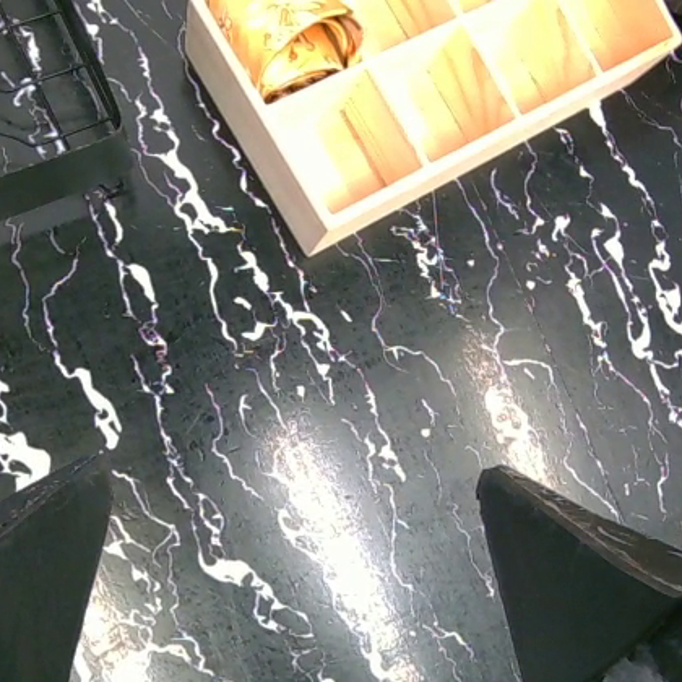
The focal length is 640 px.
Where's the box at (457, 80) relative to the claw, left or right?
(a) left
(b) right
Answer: (b)
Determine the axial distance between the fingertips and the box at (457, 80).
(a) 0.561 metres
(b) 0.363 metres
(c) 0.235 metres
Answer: (b)
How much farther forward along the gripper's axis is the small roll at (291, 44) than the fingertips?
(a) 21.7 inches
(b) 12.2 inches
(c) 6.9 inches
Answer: (b)
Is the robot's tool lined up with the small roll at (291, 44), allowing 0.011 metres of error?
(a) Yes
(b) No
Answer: (b)
